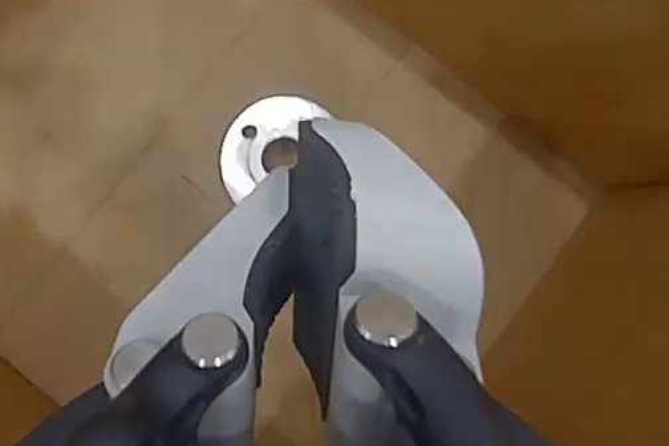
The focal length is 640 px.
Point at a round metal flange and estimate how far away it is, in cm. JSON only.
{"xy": [260, 140], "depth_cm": 27.7}
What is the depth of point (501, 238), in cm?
27.8
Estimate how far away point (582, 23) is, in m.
0.18
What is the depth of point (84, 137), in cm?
27.9
